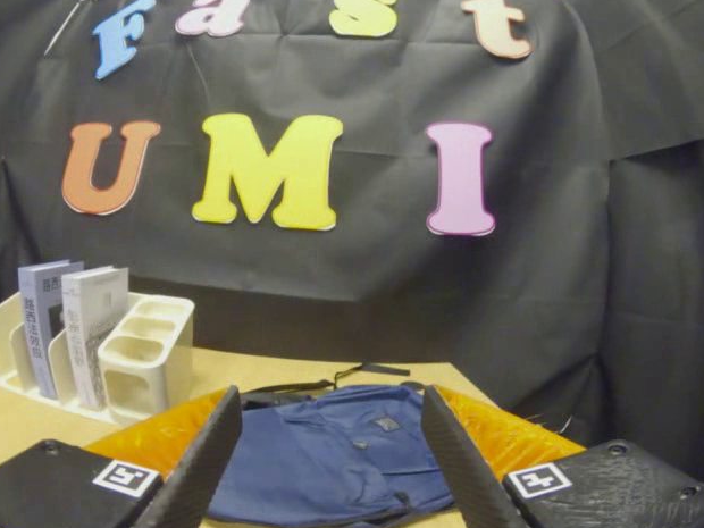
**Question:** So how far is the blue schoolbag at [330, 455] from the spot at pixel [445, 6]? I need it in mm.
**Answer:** 1240 mm.

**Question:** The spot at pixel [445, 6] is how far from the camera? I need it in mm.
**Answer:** 828 mm.

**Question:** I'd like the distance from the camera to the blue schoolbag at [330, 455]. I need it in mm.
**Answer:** 397 mm.

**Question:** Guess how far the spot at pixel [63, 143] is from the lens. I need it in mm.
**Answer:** 823 mm.

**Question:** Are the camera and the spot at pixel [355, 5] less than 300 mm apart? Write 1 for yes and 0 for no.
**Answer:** 0

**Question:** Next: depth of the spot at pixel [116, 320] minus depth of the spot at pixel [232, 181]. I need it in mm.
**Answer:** -339 mm.

